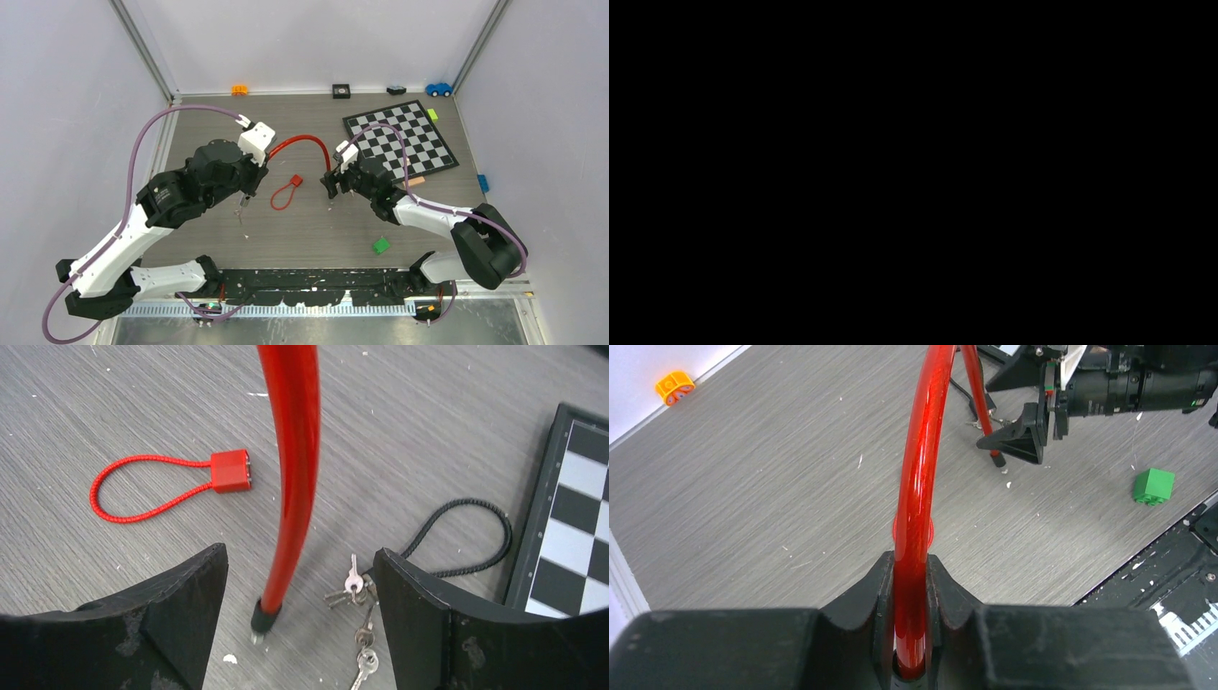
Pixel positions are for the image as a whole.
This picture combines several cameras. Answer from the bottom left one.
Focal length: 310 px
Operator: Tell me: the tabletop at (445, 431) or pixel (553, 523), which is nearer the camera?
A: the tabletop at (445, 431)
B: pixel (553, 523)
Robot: B
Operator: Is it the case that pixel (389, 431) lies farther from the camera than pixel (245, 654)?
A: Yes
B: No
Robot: A
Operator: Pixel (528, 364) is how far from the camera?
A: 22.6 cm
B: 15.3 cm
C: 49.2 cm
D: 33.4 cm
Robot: D
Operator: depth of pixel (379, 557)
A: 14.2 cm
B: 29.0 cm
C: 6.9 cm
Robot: A
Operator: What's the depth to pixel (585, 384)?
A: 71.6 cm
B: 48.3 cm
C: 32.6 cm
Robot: C
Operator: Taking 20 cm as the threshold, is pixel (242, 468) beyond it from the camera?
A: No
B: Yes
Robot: B
